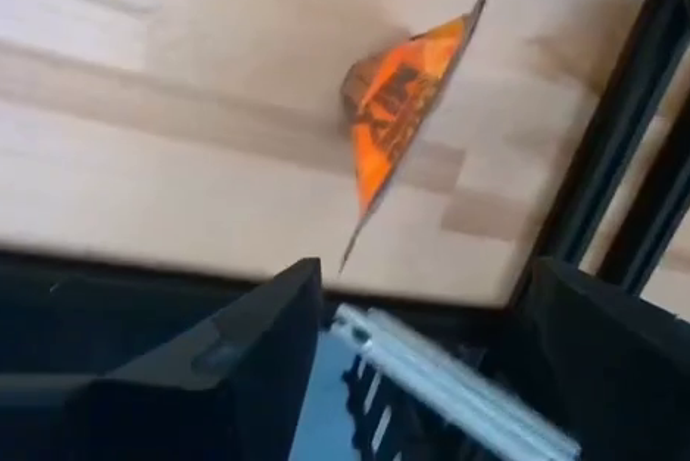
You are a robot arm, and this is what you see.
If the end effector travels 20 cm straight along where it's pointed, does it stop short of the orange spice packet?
No
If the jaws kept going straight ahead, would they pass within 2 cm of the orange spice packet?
No
